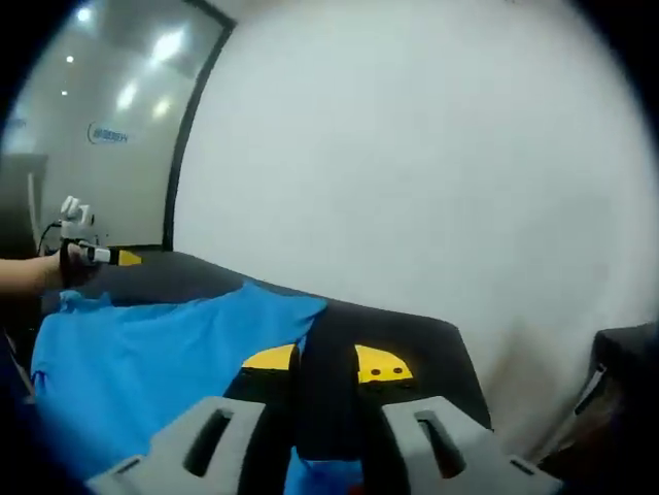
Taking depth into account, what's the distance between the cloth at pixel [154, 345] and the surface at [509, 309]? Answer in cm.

78.1 centimeters.

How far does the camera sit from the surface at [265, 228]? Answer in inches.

27.5 inches.

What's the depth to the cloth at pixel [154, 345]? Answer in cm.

22.4 centimeters.

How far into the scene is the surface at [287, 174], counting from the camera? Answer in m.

0.657 meters.

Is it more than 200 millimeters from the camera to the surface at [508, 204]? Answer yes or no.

Yes.

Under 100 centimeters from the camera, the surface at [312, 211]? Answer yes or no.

Yes.

